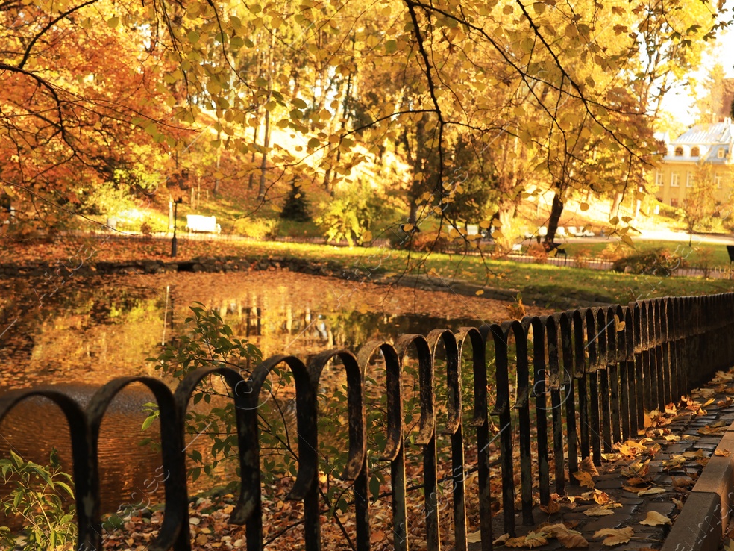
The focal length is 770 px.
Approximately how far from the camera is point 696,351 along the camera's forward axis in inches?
266

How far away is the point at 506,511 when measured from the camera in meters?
3.49

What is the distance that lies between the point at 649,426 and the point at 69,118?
4919mm

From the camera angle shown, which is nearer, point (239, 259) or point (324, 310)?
point (324, 310)

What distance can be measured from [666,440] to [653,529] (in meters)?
1.76

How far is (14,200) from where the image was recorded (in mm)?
9809

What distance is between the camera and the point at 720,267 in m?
27.2

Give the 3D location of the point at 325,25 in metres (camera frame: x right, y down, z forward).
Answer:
(-0.30, -1.80, 5.47)

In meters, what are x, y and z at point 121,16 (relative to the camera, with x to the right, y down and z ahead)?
(-2.67, -2.82, 8.34)

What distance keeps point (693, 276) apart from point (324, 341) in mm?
15818

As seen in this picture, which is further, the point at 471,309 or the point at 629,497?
the point at 471,309

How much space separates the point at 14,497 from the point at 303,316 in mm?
12827

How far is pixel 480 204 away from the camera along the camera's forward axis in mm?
27823

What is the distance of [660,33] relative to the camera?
18.8 feet

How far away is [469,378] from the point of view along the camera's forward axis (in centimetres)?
654

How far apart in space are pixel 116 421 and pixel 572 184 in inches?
241

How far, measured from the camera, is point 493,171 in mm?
25578

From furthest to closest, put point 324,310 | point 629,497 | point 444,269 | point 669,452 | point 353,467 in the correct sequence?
point 444,269 > point 324,310 > point 669,452 > point 629,497 > point 353,467

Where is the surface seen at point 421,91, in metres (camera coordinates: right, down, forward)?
(0.55, -1.85, 7.65)

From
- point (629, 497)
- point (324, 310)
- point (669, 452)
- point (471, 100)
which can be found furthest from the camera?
point (324, 310)

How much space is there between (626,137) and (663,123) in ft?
94.3

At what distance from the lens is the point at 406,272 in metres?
4.89

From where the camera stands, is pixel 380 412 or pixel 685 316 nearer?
pixel 380 412
